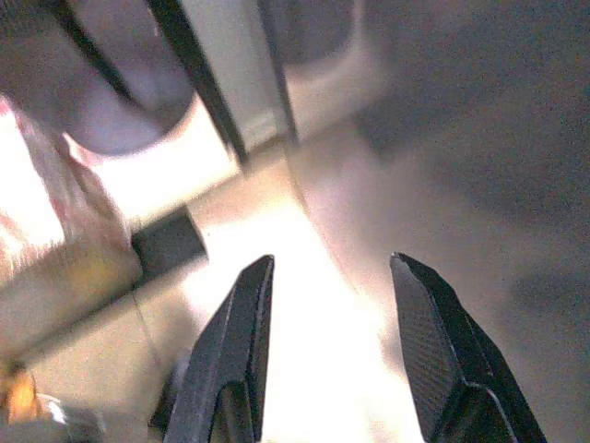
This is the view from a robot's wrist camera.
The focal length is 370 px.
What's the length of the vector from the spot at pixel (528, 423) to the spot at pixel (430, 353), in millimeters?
21 millimeters

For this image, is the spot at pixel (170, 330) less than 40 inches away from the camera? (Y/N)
Y

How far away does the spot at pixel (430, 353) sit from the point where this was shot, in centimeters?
8.0 centimeters

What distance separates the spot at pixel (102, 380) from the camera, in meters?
0.731 meters

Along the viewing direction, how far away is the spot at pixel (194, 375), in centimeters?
7.2 centimeters

